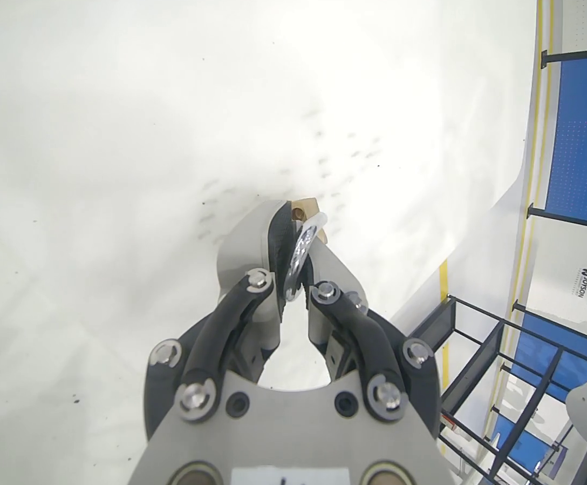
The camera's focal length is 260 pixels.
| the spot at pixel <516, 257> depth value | 3.05 m |
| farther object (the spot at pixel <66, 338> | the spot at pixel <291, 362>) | The spot at pixel <291, 362> |
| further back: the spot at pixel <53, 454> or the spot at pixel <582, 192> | The spot at pixel <582, 192> |
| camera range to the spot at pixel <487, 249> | 2.46 m |
